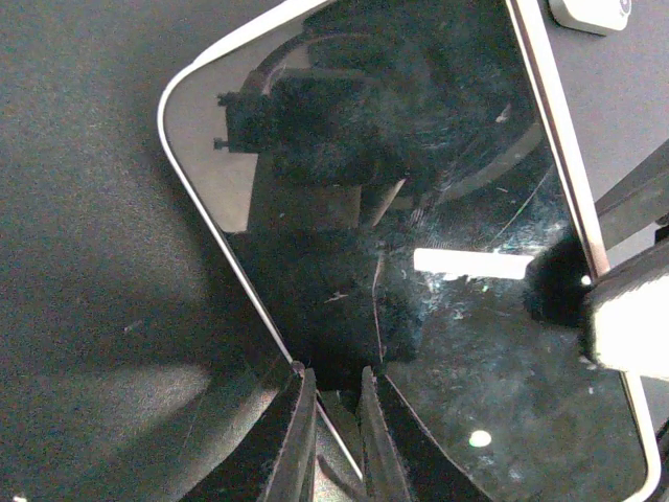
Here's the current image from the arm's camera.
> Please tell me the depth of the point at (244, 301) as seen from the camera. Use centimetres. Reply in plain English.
From the viewpoint of this photo, the point at (244, 301) is 10.0 cm away.
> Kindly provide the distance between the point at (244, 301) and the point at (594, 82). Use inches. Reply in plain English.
The point at (244, 301) and the point at (594, 82) sit about 8.5 in from each other.
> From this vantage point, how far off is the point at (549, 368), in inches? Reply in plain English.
From the viewpoint of this photo, the point at (549, 368) is 4.0 in away.
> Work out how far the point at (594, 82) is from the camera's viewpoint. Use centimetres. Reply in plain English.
The depth of the point at (594, 82) is 21.1 cm.
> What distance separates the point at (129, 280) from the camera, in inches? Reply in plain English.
The point at (129, 280) sits 3.4 in from the camera.
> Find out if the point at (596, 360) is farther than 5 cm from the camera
yes
